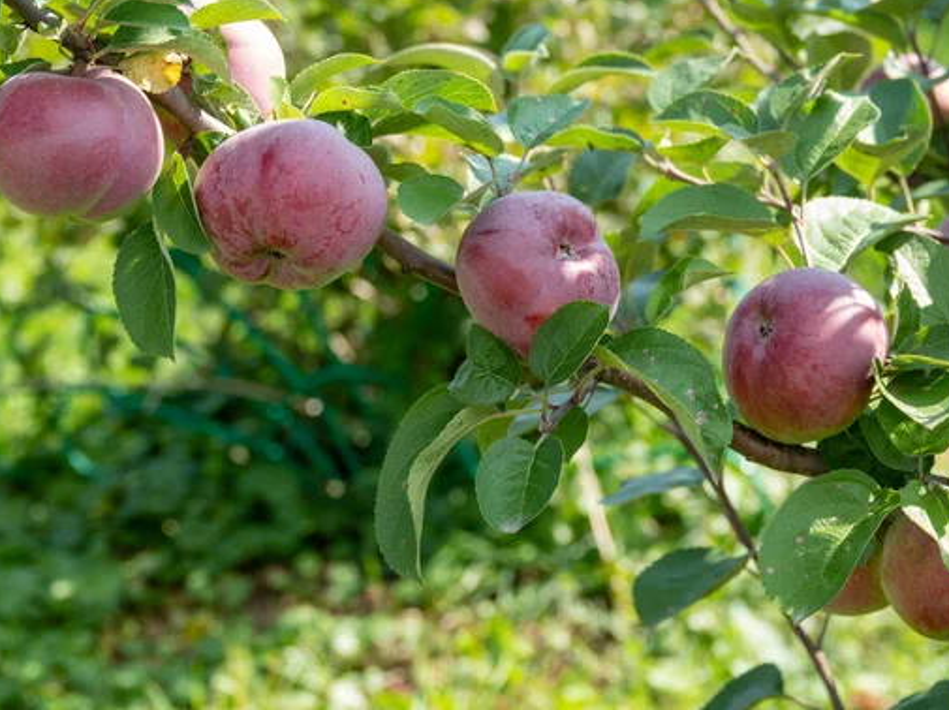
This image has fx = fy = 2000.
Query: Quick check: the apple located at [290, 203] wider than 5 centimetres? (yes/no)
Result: yes
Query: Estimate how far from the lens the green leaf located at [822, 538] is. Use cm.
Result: The green leaf located at [822, 538] sits about 79.3 centimetres away.
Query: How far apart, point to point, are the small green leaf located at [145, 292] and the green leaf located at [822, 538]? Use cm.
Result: I'd say 28.6 centimetres.
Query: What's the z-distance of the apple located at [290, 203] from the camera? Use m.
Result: Maybe 0.755 metres.
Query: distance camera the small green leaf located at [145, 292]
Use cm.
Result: Depth: 79.8 centimetres.
